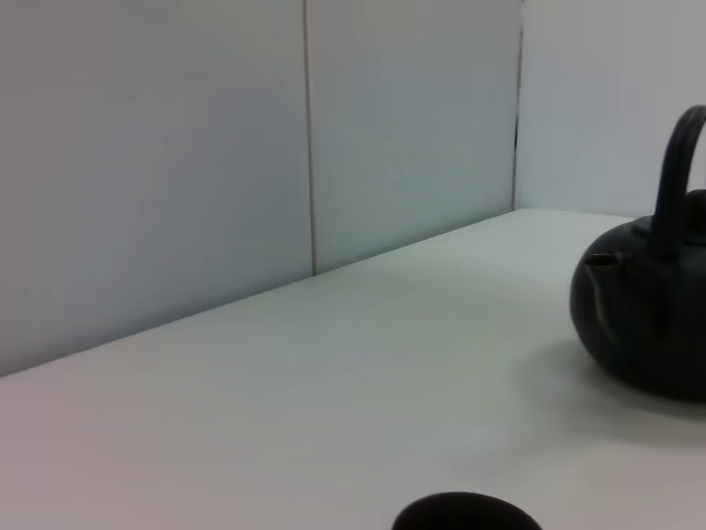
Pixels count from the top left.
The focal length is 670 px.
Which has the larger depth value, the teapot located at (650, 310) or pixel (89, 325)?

pixel (89, 325)

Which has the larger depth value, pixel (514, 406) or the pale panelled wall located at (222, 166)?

pale panelled wall located at (222, 166)

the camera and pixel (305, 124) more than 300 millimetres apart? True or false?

true

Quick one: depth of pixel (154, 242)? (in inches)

19.5

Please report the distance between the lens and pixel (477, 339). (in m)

0.463

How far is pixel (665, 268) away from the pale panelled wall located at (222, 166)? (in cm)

32.8

